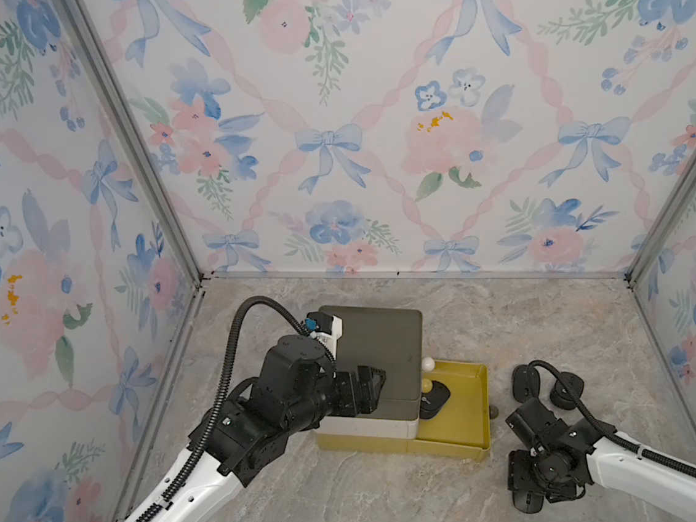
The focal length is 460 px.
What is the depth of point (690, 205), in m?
1.056
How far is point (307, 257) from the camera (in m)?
1.236
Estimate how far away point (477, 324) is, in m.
1.137
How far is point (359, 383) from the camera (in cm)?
63.9
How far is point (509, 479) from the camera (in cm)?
80.5
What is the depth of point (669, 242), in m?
1.135
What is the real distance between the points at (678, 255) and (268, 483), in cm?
106.6
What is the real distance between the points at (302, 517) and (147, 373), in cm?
49.8
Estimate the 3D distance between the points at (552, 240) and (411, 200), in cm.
39.3
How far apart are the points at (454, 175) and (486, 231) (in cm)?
18.3
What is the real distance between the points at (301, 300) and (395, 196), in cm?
35.4
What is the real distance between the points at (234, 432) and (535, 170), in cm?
87.3
